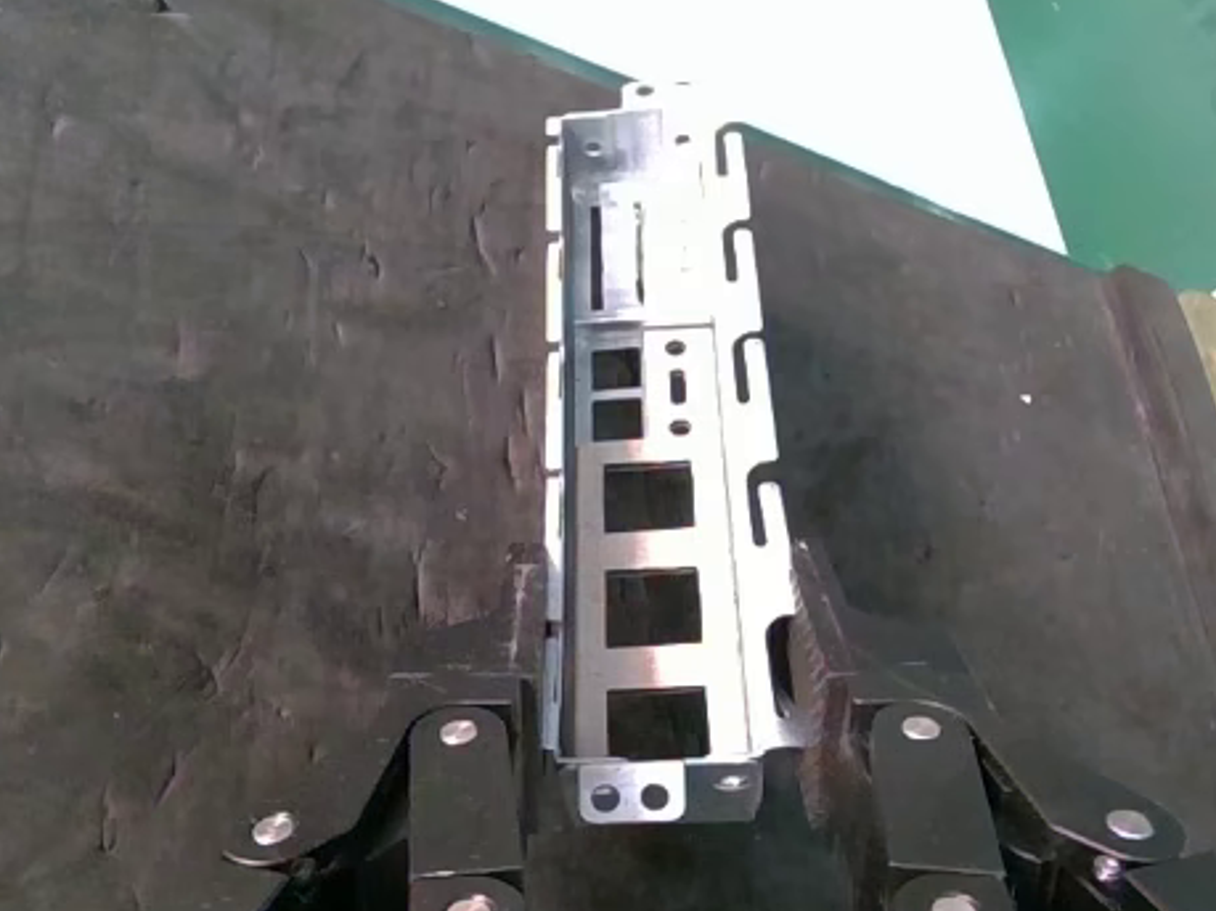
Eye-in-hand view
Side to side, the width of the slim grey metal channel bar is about 34 millimeters.
